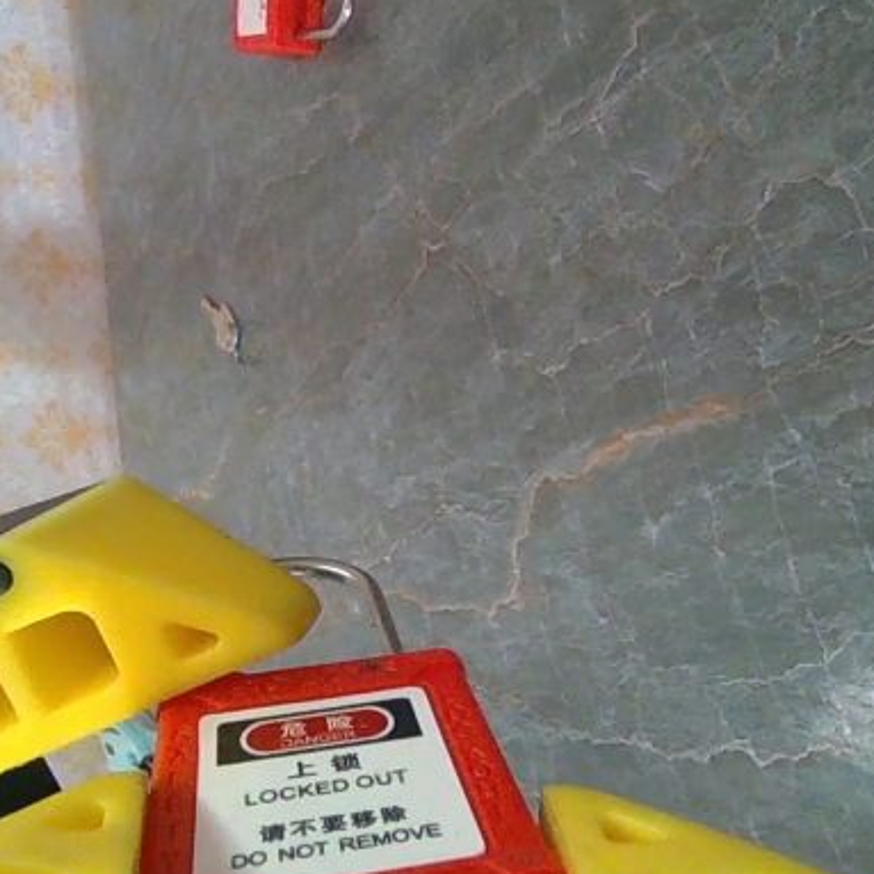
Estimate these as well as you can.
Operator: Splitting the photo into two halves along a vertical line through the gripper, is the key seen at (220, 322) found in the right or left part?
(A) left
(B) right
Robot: (A) left
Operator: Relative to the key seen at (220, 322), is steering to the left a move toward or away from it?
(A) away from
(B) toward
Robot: (B) toward
